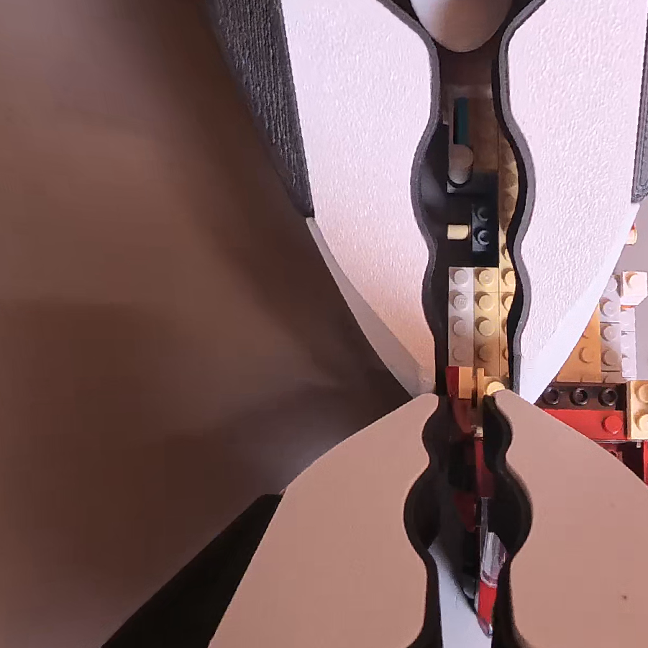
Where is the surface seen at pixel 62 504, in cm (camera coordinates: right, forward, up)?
(-8.0, 20.5, -6.1)

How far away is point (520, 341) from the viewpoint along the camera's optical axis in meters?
0.13

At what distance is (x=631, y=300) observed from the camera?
16.4 centimetres

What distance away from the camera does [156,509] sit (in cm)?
20.0

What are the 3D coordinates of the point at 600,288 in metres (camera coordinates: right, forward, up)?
(0.064, 0.125, 0.009)

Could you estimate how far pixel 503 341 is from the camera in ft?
0.57

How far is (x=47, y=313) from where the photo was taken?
0.23 meters

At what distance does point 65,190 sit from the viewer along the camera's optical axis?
9.31 inches

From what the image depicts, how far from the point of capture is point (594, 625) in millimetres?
61

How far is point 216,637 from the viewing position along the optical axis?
0.07 metres

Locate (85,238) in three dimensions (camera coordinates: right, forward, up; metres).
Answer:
(-0.074, 0.230, 0.024)

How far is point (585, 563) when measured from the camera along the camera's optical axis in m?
0.07
